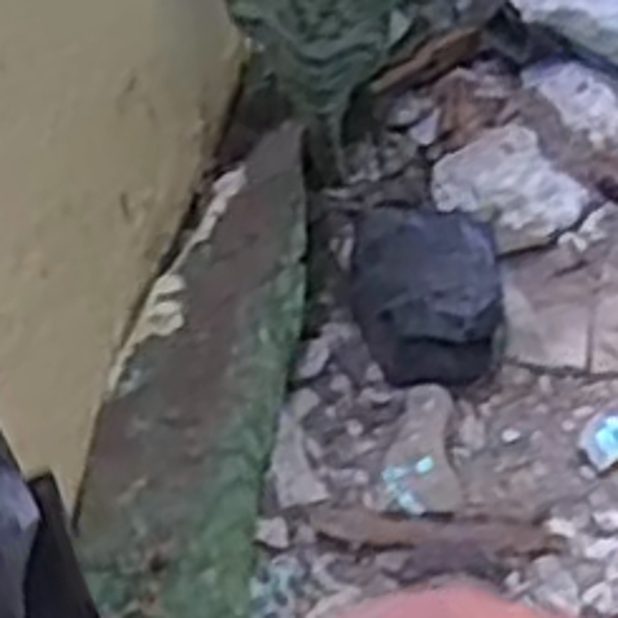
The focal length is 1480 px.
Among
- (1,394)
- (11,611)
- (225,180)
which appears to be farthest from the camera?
(225,180)

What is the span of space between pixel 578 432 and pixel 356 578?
0.151 metres

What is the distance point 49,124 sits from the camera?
0.660m

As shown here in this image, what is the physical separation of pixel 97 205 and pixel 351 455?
0.572 feet

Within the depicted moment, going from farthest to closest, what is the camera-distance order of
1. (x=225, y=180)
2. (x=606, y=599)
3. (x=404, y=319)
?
1. (x=225, y=180)
2. (x=404, y=319)
3. (x=606, y=599)

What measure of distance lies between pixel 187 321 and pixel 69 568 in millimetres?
418

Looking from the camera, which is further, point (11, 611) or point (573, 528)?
point (573, 528)

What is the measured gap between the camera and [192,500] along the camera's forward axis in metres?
0.681

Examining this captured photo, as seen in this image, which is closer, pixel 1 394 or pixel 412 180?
pixel 1 394

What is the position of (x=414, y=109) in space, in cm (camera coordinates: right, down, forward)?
(6.9, -13.0, 95.9)

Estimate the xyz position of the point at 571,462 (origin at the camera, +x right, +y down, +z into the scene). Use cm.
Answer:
(13.3, 7.8, 74.3)

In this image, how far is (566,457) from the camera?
74.6 cm

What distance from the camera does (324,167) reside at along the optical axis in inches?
34.41

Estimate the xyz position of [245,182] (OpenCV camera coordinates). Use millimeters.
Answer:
(-35, -71, 842)

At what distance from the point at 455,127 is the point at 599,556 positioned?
1.115 ft

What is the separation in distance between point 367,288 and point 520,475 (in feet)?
0.435

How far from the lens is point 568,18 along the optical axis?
0.913 m

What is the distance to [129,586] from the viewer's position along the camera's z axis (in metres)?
0.637

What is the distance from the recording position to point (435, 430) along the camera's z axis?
2.460ft

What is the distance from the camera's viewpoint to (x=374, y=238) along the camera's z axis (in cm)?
82.0

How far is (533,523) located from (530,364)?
11.3cm

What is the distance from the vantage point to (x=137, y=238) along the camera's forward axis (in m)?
0.770
